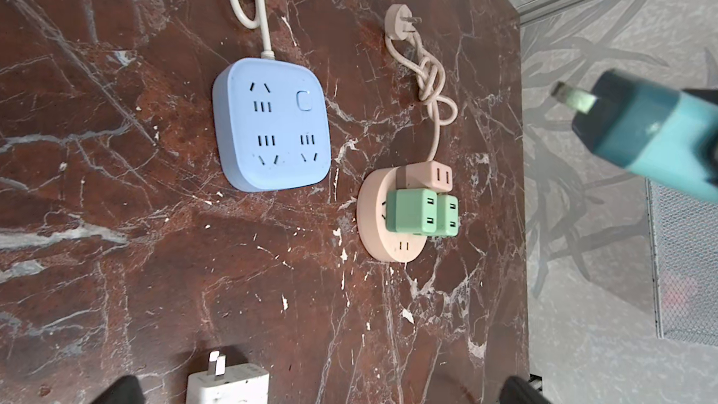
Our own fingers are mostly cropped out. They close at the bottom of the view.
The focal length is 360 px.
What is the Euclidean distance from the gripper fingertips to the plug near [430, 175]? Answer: Close to 29.7 centimeters.
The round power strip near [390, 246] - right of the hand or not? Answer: yes
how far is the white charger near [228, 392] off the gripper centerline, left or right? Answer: Approximately 6.6 centimeters left.
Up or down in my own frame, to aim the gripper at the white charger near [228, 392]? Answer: The gripper should go down.
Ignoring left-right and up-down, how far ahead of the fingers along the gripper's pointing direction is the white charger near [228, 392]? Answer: It's 10.4 centimeters.
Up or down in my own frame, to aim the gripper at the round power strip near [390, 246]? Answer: Go down.
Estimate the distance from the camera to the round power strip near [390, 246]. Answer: The depth is 38.4 centimeters.
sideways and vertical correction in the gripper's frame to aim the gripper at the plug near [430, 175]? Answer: The gripper should go 10.9 centimeters right and 5.8 centimeters down.
